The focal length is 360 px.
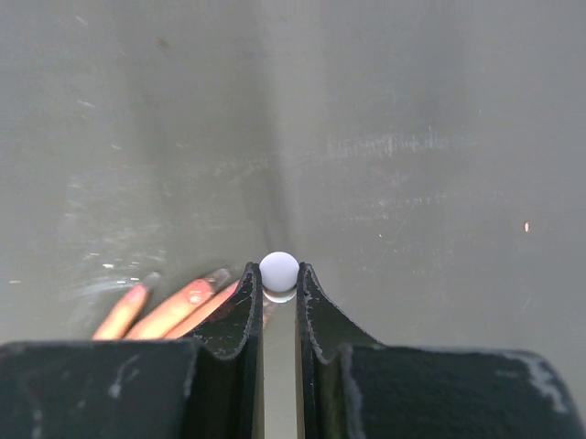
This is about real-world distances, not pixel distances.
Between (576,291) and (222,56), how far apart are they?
0.698 feet

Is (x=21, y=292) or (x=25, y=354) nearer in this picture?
(x=25, y=354)

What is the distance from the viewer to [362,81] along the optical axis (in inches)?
6.60

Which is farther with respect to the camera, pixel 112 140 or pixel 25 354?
pixel 112 140

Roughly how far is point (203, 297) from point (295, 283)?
70mm

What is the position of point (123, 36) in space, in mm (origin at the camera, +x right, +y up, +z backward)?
(-81, 89, -169)

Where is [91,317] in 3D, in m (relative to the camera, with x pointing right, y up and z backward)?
(-0.112, -0.053, -0.197)

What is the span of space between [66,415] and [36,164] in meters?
0.20

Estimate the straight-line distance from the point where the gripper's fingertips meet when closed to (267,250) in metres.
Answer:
0.04

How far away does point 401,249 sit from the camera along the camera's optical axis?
182 millimetres

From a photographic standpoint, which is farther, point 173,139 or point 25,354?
point 173,139

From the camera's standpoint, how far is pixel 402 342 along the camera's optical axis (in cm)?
19.1

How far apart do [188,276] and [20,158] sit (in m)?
0.10

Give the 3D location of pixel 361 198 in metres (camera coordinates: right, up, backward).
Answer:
(0.034, 0.012, -0.178)

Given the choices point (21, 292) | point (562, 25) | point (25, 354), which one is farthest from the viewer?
point (21, 292)

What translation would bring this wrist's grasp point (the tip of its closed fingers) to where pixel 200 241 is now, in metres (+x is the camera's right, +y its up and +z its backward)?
(-0.044, 0.010, -0.037)

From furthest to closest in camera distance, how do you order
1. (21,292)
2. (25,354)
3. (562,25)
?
(21,292), (562,25), (25,354)

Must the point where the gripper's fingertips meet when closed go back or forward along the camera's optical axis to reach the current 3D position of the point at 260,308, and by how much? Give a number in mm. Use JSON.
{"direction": "back", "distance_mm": 50}

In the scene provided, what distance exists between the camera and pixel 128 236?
0.613ft

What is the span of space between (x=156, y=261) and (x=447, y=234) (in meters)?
0.15

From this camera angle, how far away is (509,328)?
0.615 feet

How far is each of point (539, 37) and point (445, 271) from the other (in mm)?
116

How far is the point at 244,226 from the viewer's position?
0.601ft

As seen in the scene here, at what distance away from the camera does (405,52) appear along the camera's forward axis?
0.539 ft

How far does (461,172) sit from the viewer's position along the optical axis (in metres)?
0.17

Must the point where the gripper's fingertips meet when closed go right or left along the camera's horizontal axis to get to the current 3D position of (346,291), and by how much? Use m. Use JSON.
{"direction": "right", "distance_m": 0.032}

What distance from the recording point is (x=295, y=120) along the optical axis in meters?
0.17
